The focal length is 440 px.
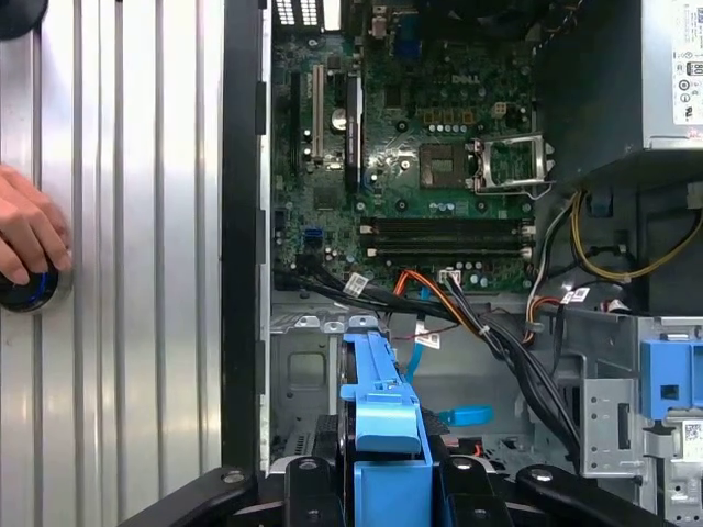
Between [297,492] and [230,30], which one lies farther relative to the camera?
[230,30]

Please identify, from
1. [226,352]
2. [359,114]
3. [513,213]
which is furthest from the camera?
[513,213]

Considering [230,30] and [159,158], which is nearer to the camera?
[230,30]

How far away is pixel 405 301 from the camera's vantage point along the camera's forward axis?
344 mm

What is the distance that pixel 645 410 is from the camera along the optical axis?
0.259 m

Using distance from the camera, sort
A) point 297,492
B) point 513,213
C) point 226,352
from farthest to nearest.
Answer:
point 513,213
point 226,352
point 297,492

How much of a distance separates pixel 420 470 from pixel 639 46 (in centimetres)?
30.8

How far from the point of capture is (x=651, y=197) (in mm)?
407

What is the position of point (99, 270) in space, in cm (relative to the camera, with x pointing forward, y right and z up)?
(42.4, -24.4, -0.2)

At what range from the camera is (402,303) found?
344 millimetres

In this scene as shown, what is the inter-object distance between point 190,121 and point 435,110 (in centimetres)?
23.9

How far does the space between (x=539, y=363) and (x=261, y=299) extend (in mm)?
222

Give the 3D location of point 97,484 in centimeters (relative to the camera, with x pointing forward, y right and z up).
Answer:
(42.0, -24.5, -21.1)

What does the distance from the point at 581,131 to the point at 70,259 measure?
46.8 cm

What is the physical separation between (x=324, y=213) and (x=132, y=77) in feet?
0.774

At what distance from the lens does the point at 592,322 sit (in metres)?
0.315

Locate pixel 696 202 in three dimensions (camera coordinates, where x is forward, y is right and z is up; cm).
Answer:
(36.1, 29.2, 5.5)

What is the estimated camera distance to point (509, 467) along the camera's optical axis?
374 millimetres

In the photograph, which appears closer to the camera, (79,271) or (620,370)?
(620,370)

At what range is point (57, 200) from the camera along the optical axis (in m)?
0.422

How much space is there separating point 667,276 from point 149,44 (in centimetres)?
53.2

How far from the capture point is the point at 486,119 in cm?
41.2

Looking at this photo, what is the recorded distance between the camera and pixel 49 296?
402mm
